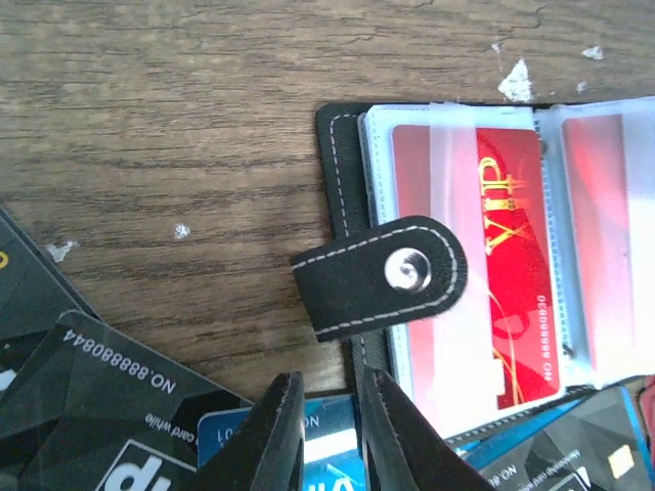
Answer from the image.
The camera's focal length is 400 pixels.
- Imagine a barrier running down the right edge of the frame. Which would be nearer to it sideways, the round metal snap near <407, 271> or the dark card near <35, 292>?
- the round metal snap
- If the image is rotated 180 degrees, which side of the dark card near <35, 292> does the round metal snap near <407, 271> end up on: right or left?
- left
